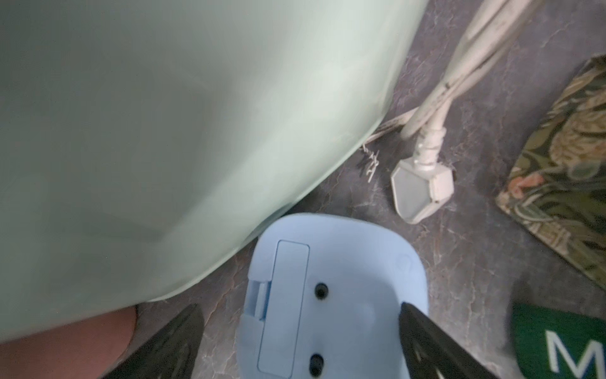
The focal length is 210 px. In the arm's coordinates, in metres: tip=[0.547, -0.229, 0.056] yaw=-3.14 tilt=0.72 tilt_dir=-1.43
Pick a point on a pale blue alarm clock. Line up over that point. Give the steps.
Pale blue alarm clock: at (331, 295)
Spot straight below the gripper: (302, 308)
Error right in the image ≈ 0.014 m
Error up in the image ≈ 0.005 m
Image right, in the arm's axes = (cos(yaw), sin(yaw)) = (cos(-3.14), sin(-3.14)) = (-1.000, -0.002)
Image up, in the arm's axes = (-sin(yaw), cos(yaw)) = (0.002, -1.000)
Move = error right · image right + error up · image up = 0.014 · (-1.000, -0.002) + 0.005 · (0.002, -1.000) = (-0.014, -0.005) m
Goal = tip + move = (0.547, -0.229) + (-0.014, -0.005) = (0.533, -0.234) m
Distance to move = √((-0.014)² + (-0.005)²) = 0.015 m
Lined up before the move (within 0.02 m)? 0.015 < 0.02, so yes
